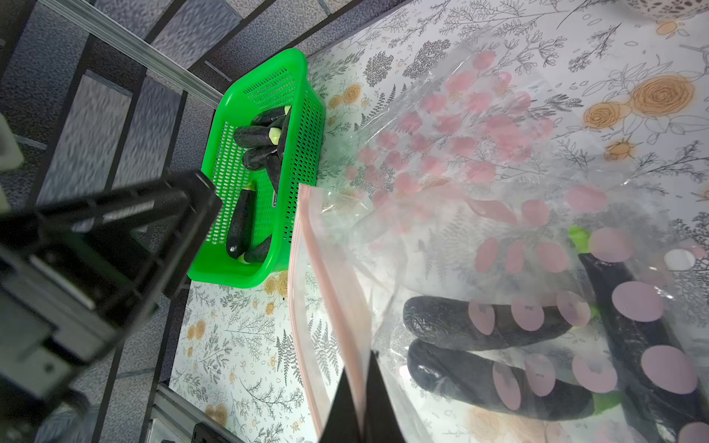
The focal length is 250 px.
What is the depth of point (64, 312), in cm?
10.1
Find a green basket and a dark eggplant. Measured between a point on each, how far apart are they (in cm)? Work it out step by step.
Green basket: pixel (274, 85), depth: about 48.7 cm
Dark eggplant: pixel (242, 217), depth: about 50.8 cm
Gap across the image: about 25.2 cm
Depth gap = 50.8 - 48.7 = 2.1 cm
Straight-line distance = sqrt(gap across the image^2 + depth gap^2) = sqrt(25.2^2 + 2.1^2) = 25.3 cm
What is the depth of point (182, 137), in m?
0.68
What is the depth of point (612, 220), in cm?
22.8
